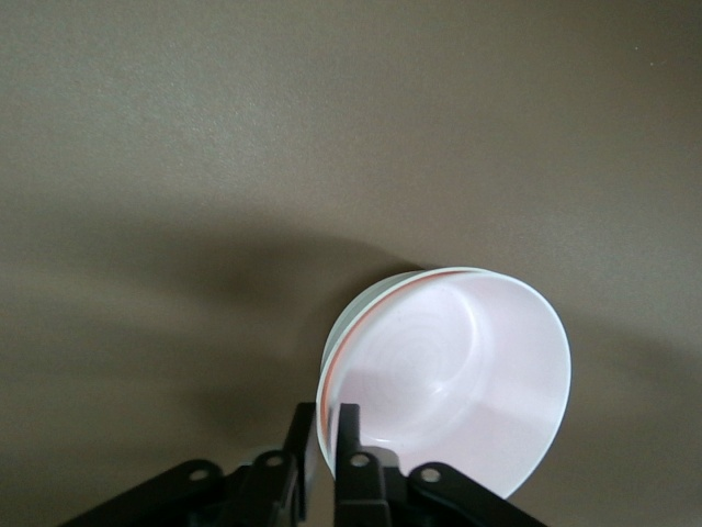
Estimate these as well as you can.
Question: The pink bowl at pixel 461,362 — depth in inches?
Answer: 8.4in

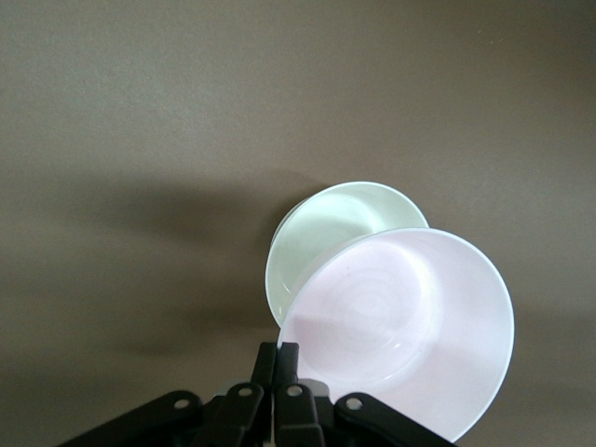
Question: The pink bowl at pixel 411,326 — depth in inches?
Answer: 8.0in

